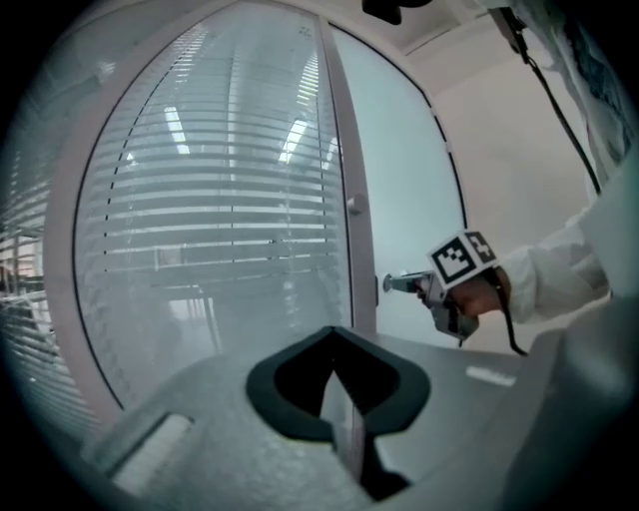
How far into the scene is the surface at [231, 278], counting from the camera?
0.145 metres.

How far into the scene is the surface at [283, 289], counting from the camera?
0.173 metres.

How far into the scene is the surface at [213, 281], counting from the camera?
0.135 metres.

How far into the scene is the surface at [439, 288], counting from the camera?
0.174 metres.

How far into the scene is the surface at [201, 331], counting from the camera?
0.123 metres.

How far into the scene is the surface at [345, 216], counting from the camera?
0.220 metres.

